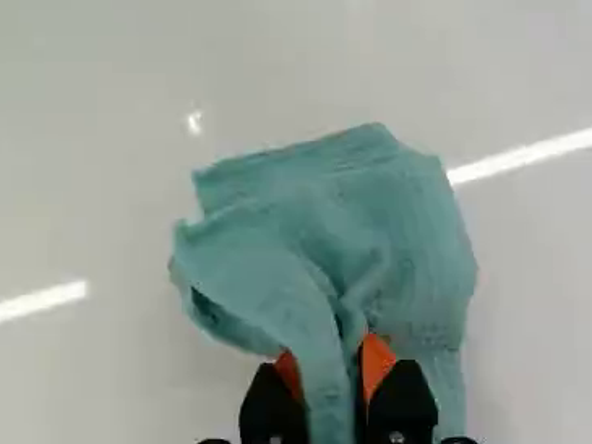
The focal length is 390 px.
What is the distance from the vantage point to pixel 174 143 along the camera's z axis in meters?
0.29

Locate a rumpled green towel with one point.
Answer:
[401, 229]

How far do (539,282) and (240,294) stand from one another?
0.18 meters

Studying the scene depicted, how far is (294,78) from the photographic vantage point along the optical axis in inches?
11.91

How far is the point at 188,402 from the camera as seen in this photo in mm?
215

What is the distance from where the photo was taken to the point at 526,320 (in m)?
0.21

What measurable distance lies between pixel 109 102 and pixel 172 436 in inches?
9.30

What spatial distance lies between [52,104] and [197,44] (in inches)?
4.47

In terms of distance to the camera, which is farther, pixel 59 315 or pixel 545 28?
pixel 545 28

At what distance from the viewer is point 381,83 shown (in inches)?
11.55

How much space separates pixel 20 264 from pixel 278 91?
0.680 feet

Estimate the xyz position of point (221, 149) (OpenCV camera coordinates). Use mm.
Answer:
(-50, -48, 284)

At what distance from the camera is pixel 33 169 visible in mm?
291

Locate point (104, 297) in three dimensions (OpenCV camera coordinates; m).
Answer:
(-0.118, 0.048, 0.248)

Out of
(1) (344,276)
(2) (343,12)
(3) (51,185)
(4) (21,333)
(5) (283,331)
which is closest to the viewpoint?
(5) (283,331)

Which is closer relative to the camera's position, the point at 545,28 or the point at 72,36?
the point at 545,28

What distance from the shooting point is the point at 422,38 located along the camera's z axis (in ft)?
1.01

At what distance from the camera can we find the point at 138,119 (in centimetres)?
30.1
